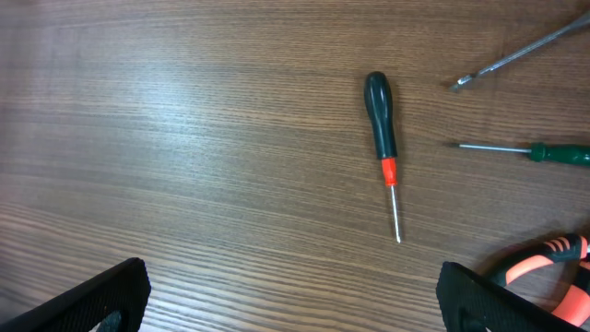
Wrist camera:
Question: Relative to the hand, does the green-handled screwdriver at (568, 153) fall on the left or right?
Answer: right

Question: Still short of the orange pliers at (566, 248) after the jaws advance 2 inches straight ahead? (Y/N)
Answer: Y

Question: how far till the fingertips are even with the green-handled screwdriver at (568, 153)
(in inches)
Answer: 5.5 inches

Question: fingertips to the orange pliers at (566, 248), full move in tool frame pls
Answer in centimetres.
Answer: right by 20.5 centimetres, down by 7.8 centimetres and forward by 10.6 centimetres

